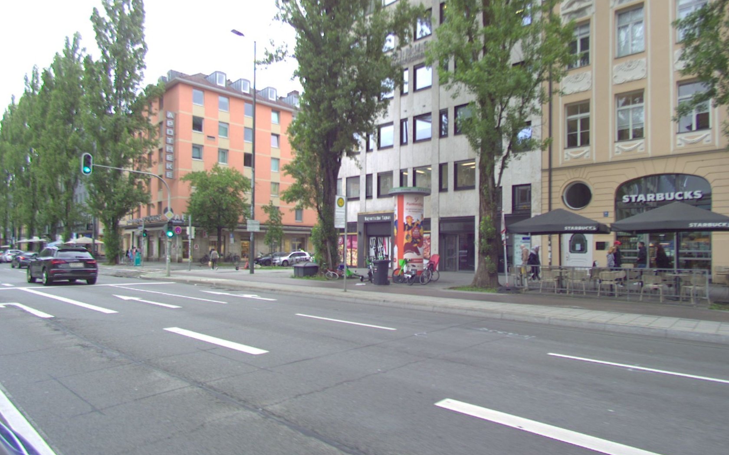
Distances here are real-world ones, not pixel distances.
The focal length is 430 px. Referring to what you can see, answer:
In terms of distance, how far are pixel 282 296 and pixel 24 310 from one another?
6.81 meters

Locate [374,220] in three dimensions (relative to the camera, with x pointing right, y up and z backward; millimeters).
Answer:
(705, 444, -30082)

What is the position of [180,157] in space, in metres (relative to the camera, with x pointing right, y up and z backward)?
(-19.03, 6.97, -45.19)

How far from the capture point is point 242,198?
49.8 meters

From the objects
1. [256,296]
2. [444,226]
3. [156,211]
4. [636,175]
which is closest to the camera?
[256,296]

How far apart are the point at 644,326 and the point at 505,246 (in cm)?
700

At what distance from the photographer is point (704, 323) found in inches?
328

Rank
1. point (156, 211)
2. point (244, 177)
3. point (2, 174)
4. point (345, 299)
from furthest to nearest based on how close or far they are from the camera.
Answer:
1. point (2, 174)
2. point (156, 211)
3. point (244, 177)
4. point (345, 299)

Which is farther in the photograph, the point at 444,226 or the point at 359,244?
the point at 359,244

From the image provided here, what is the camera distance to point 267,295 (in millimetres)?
15399

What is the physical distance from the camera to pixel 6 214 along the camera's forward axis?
7748 cm

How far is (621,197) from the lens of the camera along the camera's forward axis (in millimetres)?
21896

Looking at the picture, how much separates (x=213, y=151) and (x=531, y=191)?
34903 mm

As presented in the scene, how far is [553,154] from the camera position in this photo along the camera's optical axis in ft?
73.7

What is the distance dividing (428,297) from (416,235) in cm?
632

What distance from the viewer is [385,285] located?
17.8 meters

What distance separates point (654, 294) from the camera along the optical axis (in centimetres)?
1410

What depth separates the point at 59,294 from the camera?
14527mm

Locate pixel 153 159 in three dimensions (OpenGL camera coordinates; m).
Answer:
(-24.00, 7.51, -49.74)

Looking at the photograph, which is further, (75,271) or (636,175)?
(636,175)

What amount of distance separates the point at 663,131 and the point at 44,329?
23029 millimetres

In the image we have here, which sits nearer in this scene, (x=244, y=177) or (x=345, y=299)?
(x=345, y=299)

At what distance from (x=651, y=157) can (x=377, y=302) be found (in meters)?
15.2
